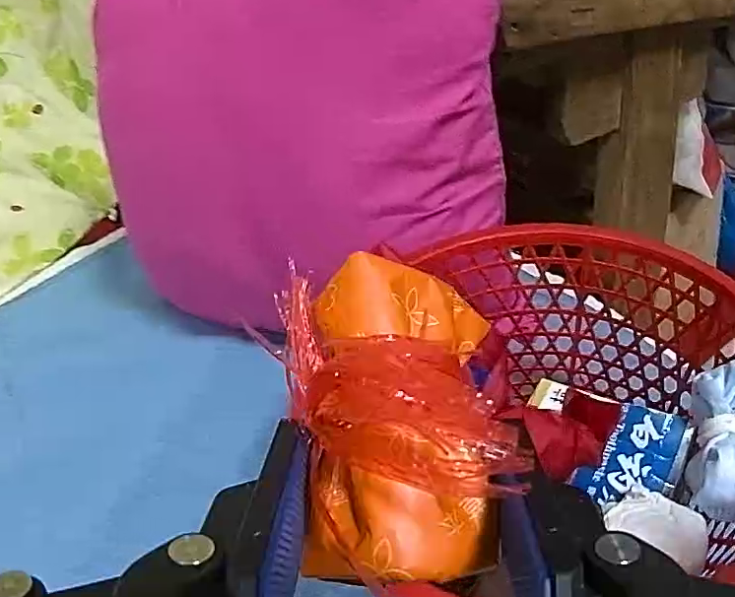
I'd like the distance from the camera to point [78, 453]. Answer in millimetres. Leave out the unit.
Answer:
442
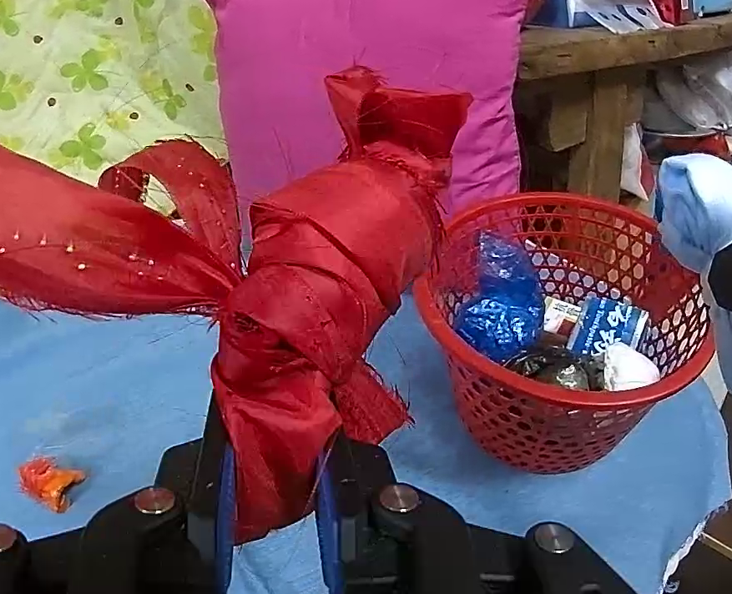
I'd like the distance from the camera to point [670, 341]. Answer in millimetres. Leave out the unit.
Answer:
368
